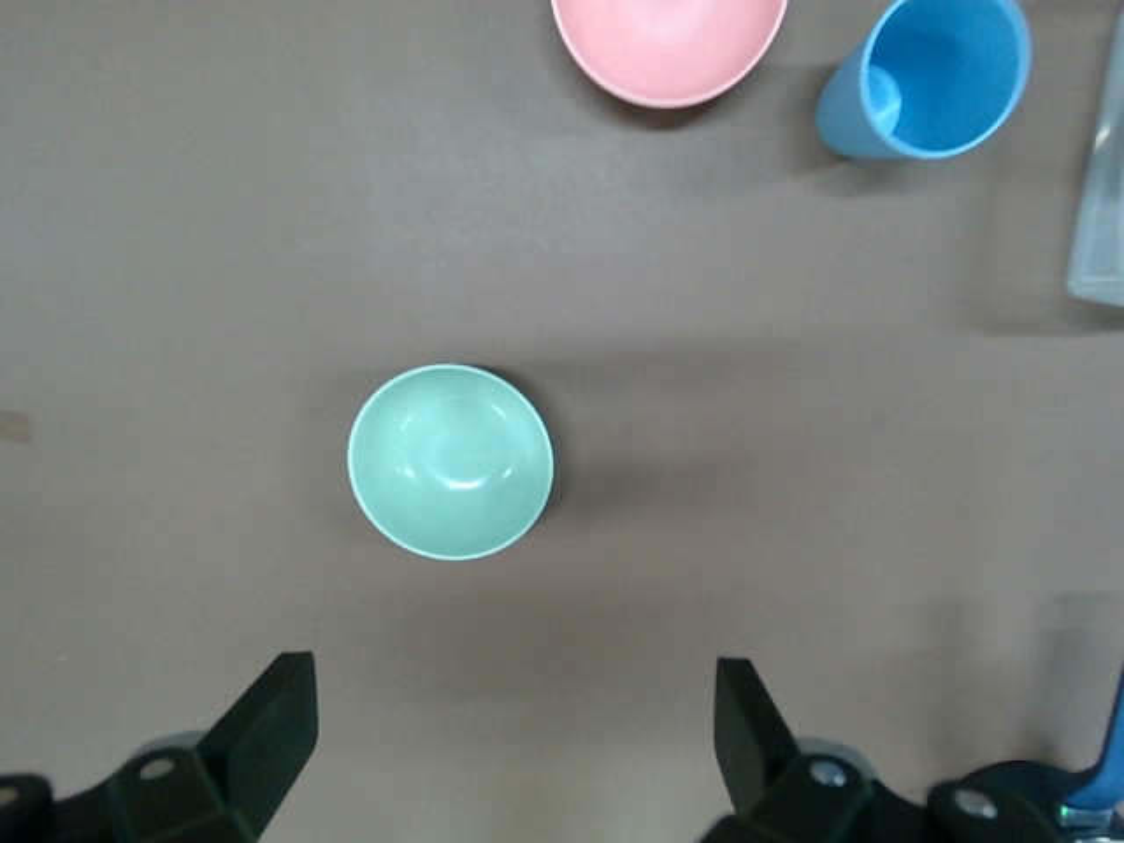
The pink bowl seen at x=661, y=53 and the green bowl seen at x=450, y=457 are 30.2 centimeters apart.
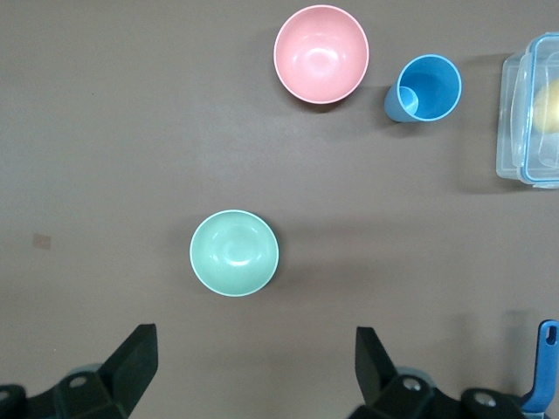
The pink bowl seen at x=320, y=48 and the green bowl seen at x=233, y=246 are 33.9 centimeters apart.
